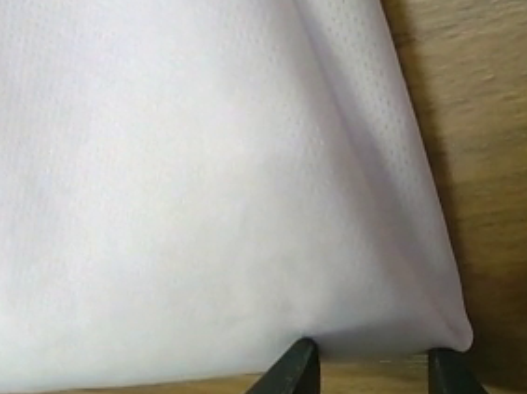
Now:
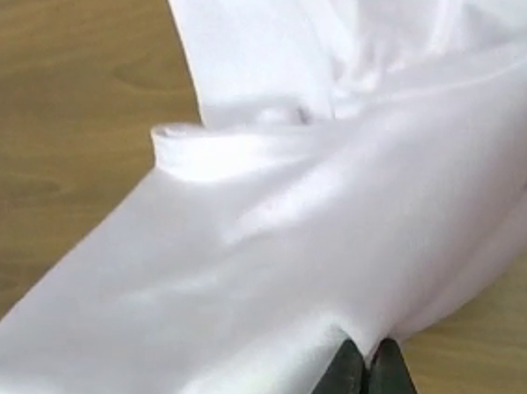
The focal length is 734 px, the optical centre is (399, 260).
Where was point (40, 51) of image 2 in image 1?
out of view
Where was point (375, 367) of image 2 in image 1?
on the gripper
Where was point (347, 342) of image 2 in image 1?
moved
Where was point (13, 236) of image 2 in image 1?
out of view
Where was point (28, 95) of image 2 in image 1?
out of view
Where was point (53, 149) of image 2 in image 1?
out of view
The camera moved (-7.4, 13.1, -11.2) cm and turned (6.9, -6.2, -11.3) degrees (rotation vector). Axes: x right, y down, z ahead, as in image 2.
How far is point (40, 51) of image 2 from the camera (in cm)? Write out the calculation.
Same point in image 1: out of view, so can't triangulate
Depth by eye ≈ 47.9 cm
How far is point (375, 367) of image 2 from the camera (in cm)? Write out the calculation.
Same point in image 1: it moves with the camera, so can't triangulate
Depth by eye ≈ 12.7 cm
